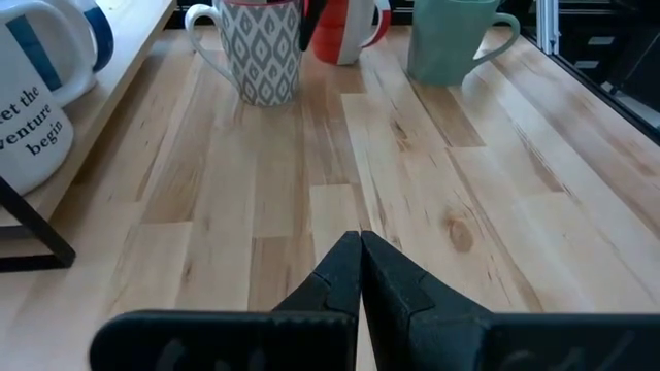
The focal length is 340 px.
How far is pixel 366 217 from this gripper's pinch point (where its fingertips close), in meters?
0.148

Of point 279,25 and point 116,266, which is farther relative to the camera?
point 279,25

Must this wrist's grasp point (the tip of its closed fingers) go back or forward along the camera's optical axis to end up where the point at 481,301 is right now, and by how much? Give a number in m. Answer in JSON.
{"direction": "forward", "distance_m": 0.104}

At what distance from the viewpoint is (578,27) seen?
0.551 m

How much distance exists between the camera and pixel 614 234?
25.7 cm

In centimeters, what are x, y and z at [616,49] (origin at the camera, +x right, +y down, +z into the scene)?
(50.5, -24.7, 58.9)

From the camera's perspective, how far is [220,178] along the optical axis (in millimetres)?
278

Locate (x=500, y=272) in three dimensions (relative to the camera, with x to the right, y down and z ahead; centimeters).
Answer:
(11.6, 5.8, 22.9)

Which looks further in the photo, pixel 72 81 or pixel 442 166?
pixel 442 166

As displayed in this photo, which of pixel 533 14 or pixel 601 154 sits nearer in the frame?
pixel 601 154

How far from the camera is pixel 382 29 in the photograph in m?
0.369

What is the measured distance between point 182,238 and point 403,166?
0.624ft

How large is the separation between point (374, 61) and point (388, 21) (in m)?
0.081

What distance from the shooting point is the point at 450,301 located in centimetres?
6.2

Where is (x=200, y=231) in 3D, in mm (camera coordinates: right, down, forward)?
(-95, 31, 241)

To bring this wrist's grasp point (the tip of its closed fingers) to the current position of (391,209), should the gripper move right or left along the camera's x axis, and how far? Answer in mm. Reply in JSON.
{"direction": "right", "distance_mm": 36}

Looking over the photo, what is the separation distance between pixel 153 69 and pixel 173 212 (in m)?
0.241

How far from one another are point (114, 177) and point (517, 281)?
12.45 inches

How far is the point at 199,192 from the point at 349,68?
25.5 centimetres

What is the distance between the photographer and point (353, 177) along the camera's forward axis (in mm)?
286

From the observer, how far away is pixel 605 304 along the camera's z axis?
21.6cm

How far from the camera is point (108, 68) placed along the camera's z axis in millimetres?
308

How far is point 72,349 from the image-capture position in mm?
181

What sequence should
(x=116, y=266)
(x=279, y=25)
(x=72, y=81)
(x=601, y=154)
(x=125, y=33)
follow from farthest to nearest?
(x=125, y=33), (x=601, y=154), (x=279, y=25), (x=72, y=81), (x=116, y=266)

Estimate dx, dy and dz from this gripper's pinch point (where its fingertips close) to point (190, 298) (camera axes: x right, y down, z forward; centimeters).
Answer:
(-9.8, 4.9, 9.6)

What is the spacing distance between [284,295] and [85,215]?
0.535 feet

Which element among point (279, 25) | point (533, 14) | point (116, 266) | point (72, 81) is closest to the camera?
point (116, 266)
